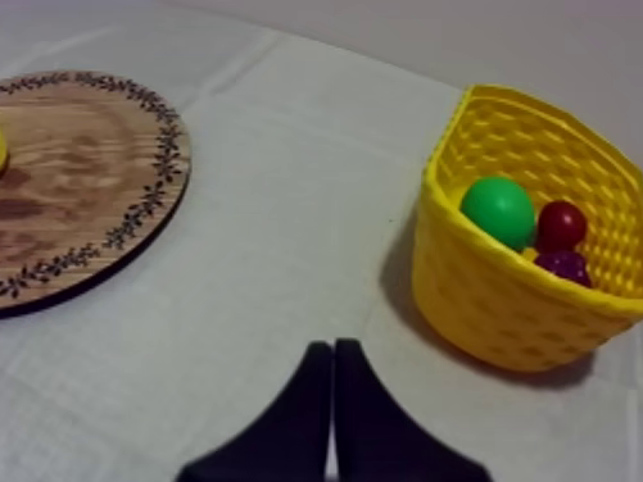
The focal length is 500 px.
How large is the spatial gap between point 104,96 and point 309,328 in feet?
1.019

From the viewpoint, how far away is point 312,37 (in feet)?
2.037

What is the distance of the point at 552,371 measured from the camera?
329mm

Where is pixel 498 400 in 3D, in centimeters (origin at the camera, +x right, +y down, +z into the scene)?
(11.6, 10.6, 30.4)

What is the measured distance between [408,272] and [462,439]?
0.135m

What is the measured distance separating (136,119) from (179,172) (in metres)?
0.088

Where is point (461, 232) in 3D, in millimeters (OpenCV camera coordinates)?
(75, -4, 260)

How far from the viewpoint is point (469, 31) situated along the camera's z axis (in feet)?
1.851

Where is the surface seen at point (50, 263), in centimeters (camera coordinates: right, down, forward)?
(-18.3, 1.5, 30.1)

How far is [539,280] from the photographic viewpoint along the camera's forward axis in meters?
0.243

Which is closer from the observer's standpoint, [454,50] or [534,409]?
[534,409]

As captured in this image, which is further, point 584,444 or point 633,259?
point 633,259

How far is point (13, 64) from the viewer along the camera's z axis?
1.552 ft

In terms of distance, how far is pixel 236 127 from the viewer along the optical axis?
17.87 inches

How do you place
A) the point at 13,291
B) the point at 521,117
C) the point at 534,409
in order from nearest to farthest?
the point at 13,291 < the point at 534,409 < the point at 521,117

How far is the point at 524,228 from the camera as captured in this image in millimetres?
377

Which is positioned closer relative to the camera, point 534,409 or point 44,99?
point 534,409

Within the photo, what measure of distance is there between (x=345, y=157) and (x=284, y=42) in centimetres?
23.7

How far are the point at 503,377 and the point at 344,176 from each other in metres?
0.217

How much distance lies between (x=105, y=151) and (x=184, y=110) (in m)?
0.095

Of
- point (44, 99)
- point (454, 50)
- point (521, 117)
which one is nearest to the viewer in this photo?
point (521, 117)

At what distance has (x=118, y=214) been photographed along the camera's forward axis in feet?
1.125

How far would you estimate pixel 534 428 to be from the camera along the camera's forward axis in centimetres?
29.3
